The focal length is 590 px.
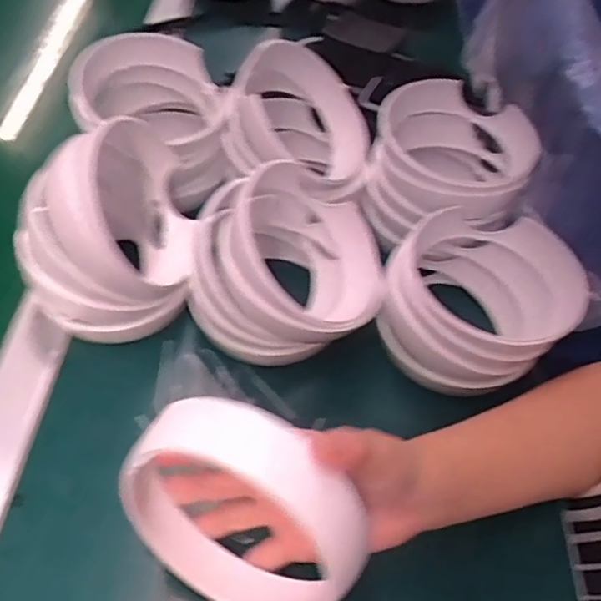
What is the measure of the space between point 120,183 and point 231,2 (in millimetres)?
414

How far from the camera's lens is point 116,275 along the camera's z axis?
1.225 feet

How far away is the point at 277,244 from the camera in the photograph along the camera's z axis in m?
0.477

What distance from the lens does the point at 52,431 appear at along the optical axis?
15.66 inches

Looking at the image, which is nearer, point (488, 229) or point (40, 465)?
point (40, 465)

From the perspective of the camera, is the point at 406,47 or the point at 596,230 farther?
the point at 406,47

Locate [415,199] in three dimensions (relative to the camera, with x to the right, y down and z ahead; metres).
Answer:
(0.086, -0.076, 0.442)

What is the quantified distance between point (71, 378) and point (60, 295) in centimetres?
6.8

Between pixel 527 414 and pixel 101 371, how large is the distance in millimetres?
290

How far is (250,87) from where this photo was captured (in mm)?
494

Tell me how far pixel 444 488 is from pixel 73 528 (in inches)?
8.57

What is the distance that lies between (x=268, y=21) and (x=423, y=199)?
0.433 metres

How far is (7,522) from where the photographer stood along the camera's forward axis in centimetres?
35.4

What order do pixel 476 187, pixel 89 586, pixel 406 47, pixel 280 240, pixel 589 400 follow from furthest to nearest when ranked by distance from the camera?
1. pixel 406 47
2. pixel 280 240
3. pixel 476 187
4. pixel 589 400
5. pixel 89 586

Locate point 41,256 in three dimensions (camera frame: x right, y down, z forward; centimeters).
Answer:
(-16.5, -2.8, 37.4)

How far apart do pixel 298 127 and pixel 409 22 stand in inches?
16.01

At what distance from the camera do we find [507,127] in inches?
19.41

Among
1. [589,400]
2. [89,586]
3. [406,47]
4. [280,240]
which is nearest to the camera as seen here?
[89,586]

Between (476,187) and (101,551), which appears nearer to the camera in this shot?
(101,551)

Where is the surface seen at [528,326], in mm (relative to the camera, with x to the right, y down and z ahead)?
(168, 19, 433)

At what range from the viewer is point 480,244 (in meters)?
0.451

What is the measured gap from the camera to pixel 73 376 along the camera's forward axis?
42.2 cm

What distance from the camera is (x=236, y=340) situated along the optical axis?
0.398 m
